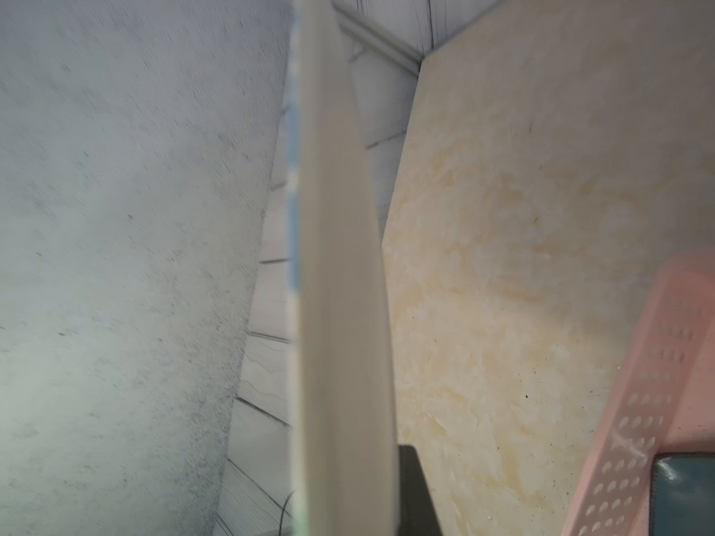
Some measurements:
Question: How far back from the lens is pixel x=219, y=495?
Answer: 603 mm.

Question: How far is pixel x=409, y=265 located from pixel x=196, y=120?
Answer: 392 mm.

Question: What is the direct line distance between pixel x=219, y=495 and the pink basket at x=686, y=347?
Answer: 756 mm.

Question: Distance of the pink basket at x=686, y=347 from the lens?
Answer: 191 mm.

Question: Pixel x=675, y=386 or pixel x=196, y=120, which one's closer?
Answer: Pixel x=675, y=386.

Question: 1000 mm — is pixel x=264, y=83 closer than that to the camera? Answer yes or no.
Answer: Yes.

Question: Give the depth of pixel x=56, y=177 relative to the camera.
Answer: 415 mm.

Question: Checking: how far is pixel x=77, y=273 from my camera right now?
Answer: 438 mm.

